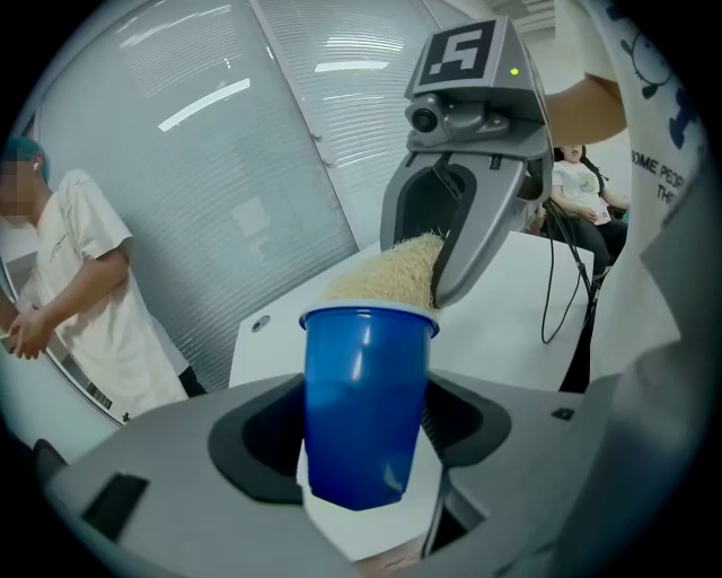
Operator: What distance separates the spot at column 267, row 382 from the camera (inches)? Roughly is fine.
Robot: about 3 in
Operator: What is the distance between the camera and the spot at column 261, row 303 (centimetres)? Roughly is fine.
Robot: about 56 cm
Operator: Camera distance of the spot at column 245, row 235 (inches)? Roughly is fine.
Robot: about 18 in
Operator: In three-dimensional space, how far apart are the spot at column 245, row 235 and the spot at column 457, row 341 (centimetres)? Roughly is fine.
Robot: about 61 cm
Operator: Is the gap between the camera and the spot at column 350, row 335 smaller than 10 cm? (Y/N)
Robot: Y
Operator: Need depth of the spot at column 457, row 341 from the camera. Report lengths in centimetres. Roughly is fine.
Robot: about 22 cm
